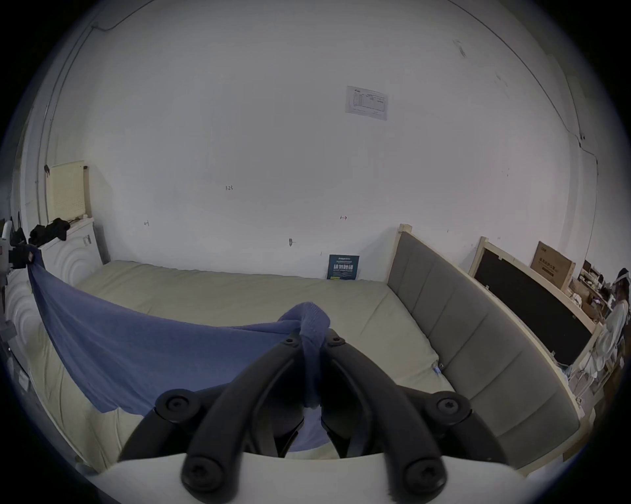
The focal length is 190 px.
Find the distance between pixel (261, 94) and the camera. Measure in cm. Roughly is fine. 69 cm
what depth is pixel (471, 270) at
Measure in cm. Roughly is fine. 118 cm
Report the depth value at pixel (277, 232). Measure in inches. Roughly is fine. 39 in
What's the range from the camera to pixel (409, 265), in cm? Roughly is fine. 81 cm
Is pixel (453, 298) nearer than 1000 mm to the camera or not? yep
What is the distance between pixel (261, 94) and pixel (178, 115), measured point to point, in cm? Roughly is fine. 50 cm
